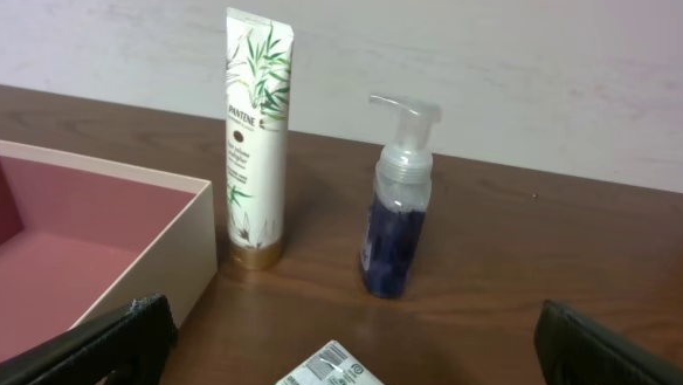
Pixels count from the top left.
How much distance separates the camera from pixel (49, 70)? Give it in metres.
0.616 meters.

Estimate depth: pixel (546, 368). Give it in metres.
0.089 meters.

Distance from camera to pixel (395, 295): does it exceed 0.1 meters?
Yes.

checking depth order, pixel (623, 349) or pixel (517, 118) nearer the camera?
Pixel (623, 349).

So how far away from us is pixel (18, 303) in this picture? Give it in metres.
0.285 meters.

Length of the straight line joining pixel (546, 368) and pixel (517, 118)? Give it in metres.
0.542 meters.

Range to pixel (284, 27)? Give it in metres.
0.243 meters.

